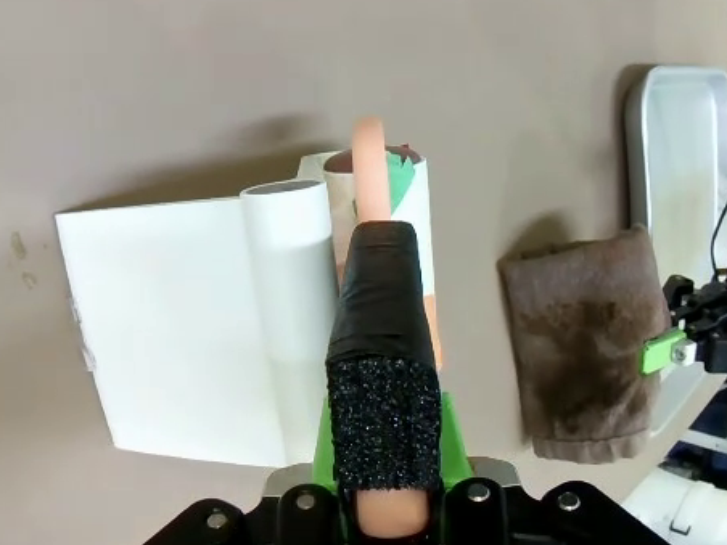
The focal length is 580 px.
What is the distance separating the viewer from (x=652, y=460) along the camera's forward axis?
632 mm

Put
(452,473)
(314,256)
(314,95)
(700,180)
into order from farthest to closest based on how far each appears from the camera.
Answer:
(700,180) → (314,95) → (314,256) → (452,473)

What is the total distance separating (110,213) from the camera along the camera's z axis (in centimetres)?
19.6

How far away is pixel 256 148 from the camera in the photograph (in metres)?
0.255

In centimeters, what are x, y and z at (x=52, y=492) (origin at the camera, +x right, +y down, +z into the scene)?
(-13.3, 9.7, 21.6)

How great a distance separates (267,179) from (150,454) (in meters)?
0.137

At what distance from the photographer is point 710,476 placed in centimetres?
194.7

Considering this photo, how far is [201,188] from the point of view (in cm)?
24.1

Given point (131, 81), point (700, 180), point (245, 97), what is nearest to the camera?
point (131, 81)

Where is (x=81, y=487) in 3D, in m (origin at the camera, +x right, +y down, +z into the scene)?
(-0.122, 0.096, 0.224)

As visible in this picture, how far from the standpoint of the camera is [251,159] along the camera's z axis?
25.4 cm

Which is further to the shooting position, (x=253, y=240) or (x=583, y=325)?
(x=583, y=325)

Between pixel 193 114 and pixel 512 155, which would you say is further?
pixel 512 155

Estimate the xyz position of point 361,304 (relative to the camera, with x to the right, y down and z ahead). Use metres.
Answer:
(0.000, 0.007, 0.118)

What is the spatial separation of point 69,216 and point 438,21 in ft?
0.741

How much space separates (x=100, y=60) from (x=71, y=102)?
0.021 m

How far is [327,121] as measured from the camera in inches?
10.83

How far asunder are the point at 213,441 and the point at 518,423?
0.273 metres

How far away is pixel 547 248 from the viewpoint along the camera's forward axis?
396mm

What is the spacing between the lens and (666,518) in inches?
28.95

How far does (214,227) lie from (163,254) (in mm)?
24

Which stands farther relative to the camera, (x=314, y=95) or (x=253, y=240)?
(x=314, y=95)

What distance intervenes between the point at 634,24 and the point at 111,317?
48.8cm
